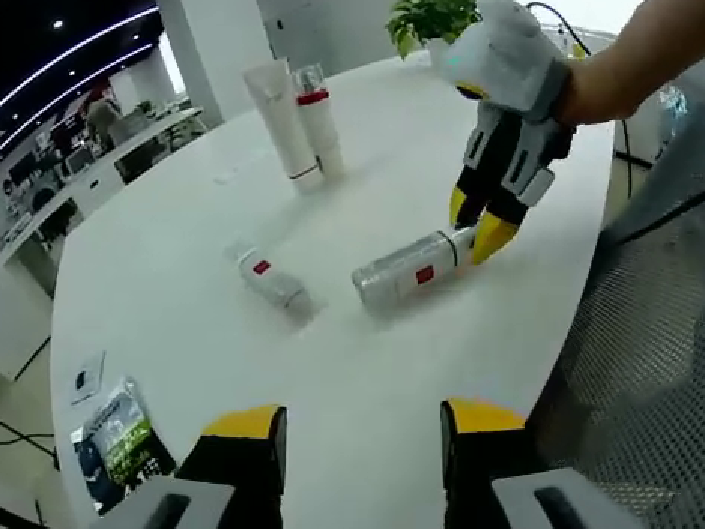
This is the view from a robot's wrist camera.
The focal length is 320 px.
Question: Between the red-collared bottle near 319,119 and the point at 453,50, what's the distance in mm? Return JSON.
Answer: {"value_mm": 228}

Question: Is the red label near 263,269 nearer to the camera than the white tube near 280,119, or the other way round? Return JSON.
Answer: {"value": "red label"}

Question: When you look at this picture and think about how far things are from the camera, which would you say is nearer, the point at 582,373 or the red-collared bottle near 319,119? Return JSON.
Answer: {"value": "point at 582,373"}

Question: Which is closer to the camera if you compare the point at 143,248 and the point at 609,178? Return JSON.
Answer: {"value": "point at 609,178"}

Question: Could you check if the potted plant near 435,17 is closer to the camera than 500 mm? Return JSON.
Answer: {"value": false}

